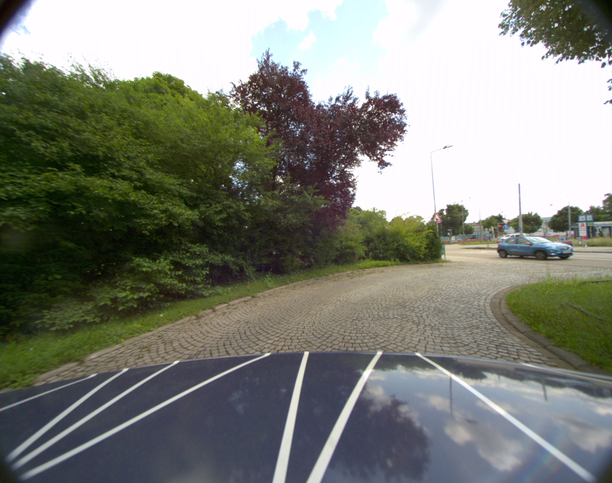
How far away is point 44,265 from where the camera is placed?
3734 mm

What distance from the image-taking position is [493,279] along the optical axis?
32.2ft

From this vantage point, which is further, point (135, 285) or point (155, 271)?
point (155, 271)

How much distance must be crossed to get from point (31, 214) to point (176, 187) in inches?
103

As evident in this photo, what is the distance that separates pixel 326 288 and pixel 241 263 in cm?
363

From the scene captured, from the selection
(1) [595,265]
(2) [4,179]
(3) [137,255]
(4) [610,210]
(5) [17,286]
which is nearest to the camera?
(2) [4,179]

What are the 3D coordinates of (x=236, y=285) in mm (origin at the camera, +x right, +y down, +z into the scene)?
(-2714, 1719, 8403)

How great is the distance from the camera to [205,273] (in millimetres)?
7278

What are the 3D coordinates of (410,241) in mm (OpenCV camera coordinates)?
(7453, -9, 15405)

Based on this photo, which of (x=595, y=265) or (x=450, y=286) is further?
(x=595, y=265)

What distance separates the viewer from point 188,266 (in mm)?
5780

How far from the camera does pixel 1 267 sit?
3.35 m

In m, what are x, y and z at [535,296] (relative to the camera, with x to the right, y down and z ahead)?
(6.71, 1.60, 6.28)

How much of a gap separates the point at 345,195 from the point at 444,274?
7.01m

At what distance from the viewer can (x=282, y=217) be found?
918cm

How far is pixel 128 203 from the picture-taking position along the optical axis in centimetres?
395

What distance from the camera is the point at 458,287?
27.8 feet

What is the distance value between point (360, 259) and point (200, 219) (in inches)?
453

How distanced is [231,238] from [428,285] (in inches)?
318

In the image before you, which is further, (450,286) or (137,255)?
(450,286)

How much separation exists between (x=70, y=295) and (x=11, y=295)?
66 cm

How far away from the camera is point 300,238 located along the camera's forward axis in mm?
10680

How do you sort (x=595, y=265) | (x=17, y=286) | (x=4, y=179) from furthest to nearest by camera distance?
(x=595, y=265) → (x=17, y=286) → (x=4, y=179)
